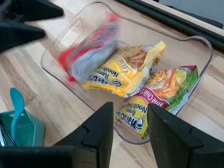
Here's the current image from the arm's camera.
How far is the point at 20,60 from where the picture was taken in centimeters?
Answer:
approx. 53.6 cm
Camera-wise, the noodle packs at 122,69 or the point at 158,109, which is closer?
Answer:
the point at 158,109
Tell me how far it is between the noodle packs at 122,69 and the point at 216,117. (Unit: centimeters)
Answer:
approx. 16.8 cm
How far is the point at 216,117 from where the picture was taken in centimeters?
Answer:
approx. 28.9 cm
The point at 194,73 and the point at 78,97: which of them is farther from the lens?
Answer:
the point at 78,97
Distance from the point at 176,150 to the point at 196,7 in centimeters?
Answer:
approx. 162.3 cm
